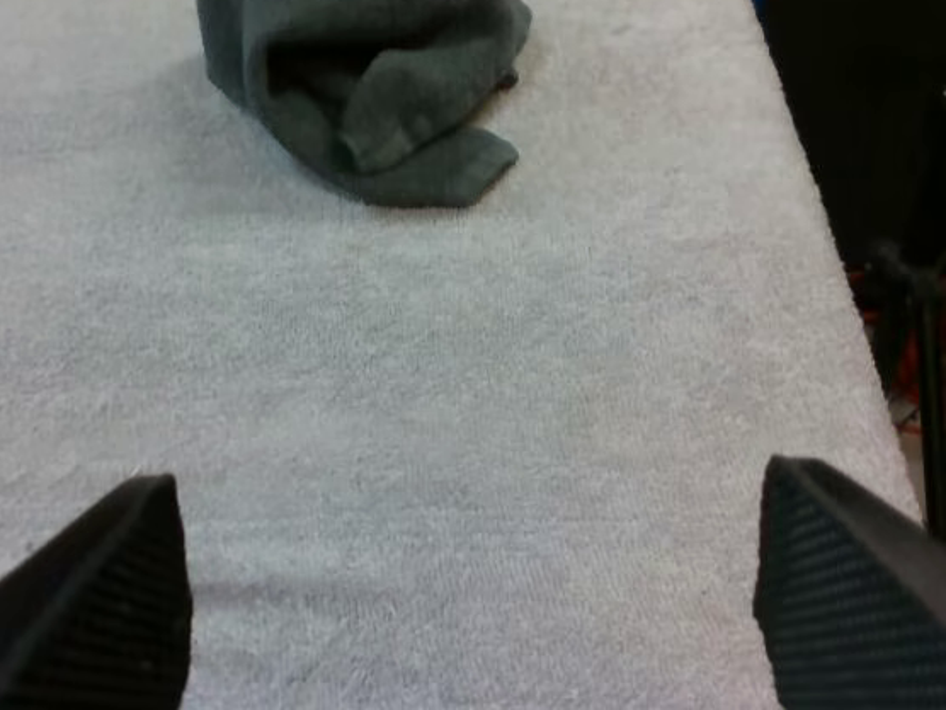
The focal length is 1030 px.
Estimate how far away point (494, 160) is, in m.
0.50
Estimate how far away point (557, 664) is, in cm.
33.3
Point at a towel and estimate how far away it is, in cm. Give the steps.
Location: (364, 58)
Opposite edges: (208, 64), (491, 92)
Apparent size = √((491 - 208)² + (92 - 64)²) = 284 px
True size ≈ 15.1 cm
Depth = focal length × true size / apparent size = 1030 × 15.1 / 284 = 54.8 cm
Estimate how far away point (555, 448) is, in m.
0.39
